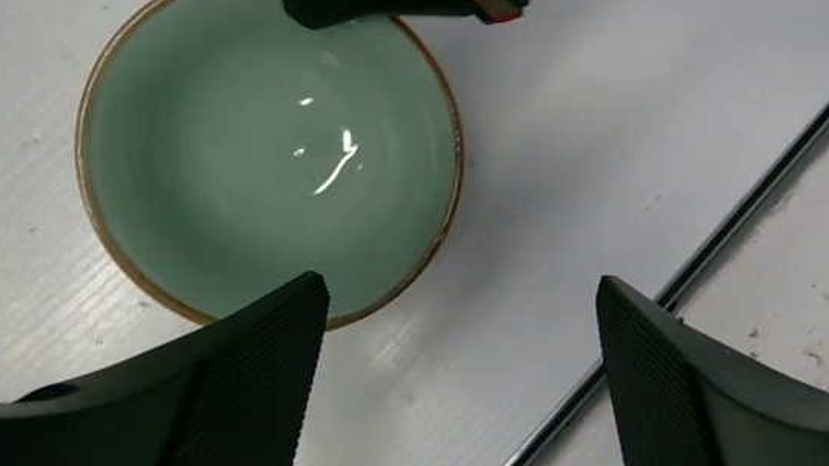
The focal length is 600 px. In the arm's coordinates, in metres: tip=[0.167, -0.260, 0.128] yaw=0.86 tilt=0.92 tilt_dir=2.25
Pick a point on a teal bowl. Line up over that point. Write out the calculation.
Teal bowl: pixel (259, 149)
Spot straight below the gripper: (425, 266)
Gap right in the picture: about -0.063 m
Gap up in the picture: about 0.046 m
Picture right, in the arm's axes = (cos(yaw), sin(yaw)) = (cos(0.86), sin(0.86)) = (0.652, 0.758)
Picture up, in the arm's axes = (-sin(yaw), cos(yaw)) = (-0.758, 0.652)
Move = gap right * picture right + gap up * picture up = -0.063 * (0.652, 0.758) + 0.046 * (-0.758, 0.652) = (-0.076, -0.018) m
Goal = tip + move = (0.167, -0.260) + (-0.076, -0.018) = (0.091, -0.278) m
Length of the move = sqrt((-0.076)^2 + (-0.018)^2) = 0.078 m
Lined up to begin with (within 0.02 m)? 0.078 >= 0.02, so no
